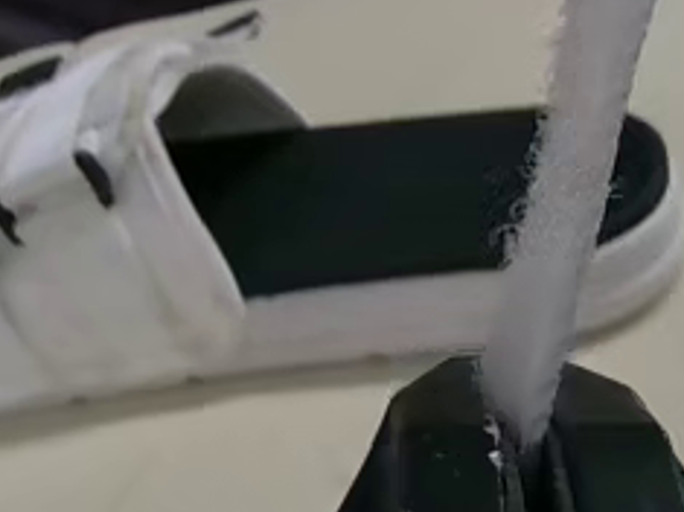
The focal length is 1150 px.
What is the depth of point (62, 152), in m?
0.277
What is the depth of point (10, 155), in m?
0.287
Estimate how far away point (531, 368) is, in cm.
8.0
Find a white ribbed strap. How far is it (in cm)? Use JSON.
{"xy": [45, 263], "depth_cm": 28.6}
